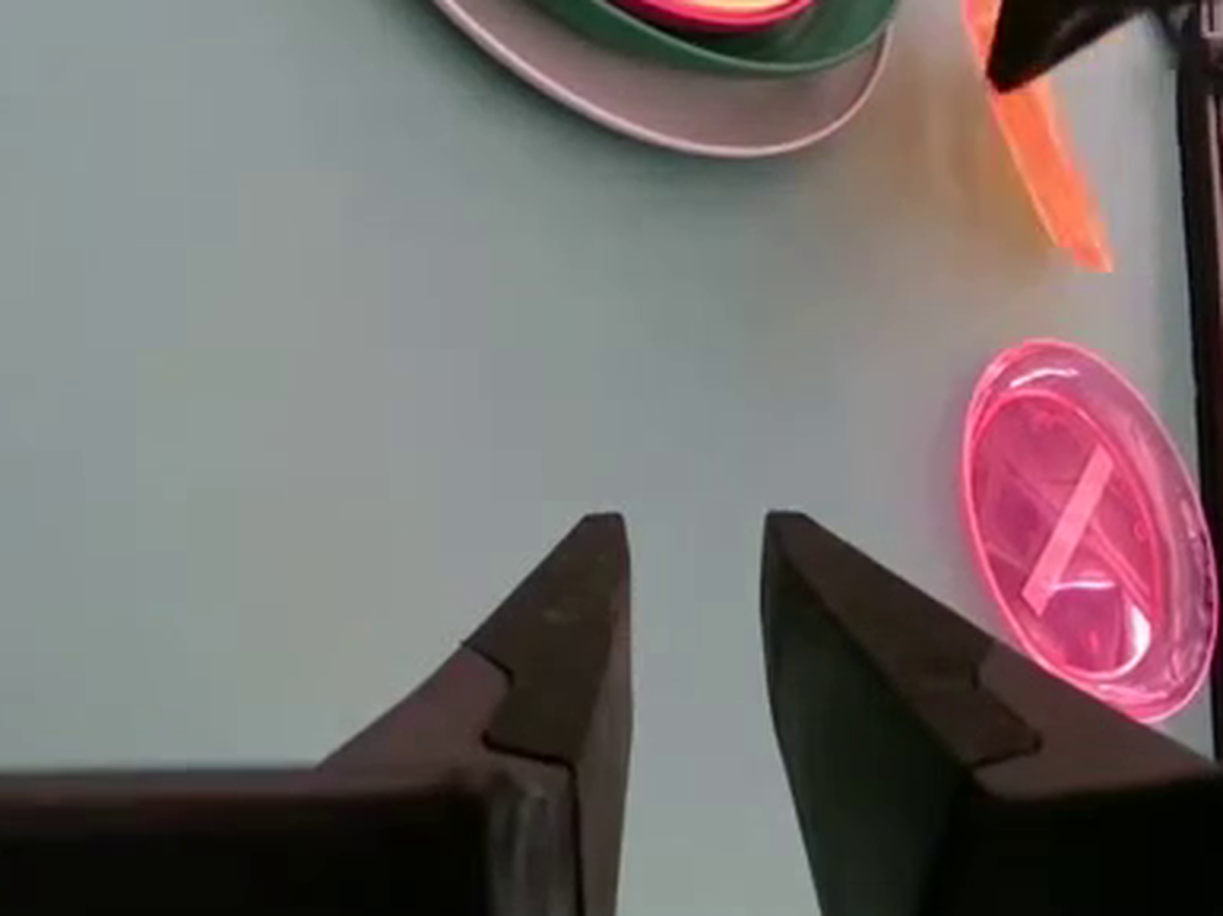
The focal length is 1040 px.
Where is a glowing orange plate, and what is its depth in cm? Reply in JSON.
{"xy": [1069, 207], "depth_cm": 48.0}
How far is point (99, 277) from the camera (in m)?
0.251
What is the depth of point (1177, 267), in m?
0.543
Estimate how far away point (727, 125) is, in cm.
37.1
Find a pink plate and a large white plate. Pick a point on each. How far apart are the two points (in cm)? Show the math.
Pink plate: pixel (1082, 496), depth: about 43.0 cm
Large white plate: pixel (723, 115), depth: about 37.3 cm
Offset in the image plane: about 21.2 cm
Depth offset = 43.0 - 37.3 = 5.7 cm
Distance = sqrt(offset in the image plane^2 + depth offset^2) = sqrt(21.2^2 + 5.7^2) = 22.0 cm
